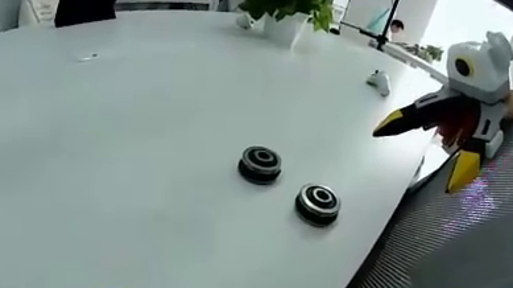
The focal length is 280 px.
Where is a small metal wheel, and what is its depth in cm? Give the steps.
Position in the image: (259, 165)
Endpoints: (238, 165), (280, 165)
Apparent size = 280 - 238 = 42 px
True size ~ 4.3 cm
Distance = focal length * true size / apparent size = 280 * 4.3 / 42 = 28.7 cm
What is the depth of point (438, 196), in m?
0.318
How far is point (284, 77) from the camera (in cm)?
59.4
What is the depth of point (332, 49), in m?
1.165
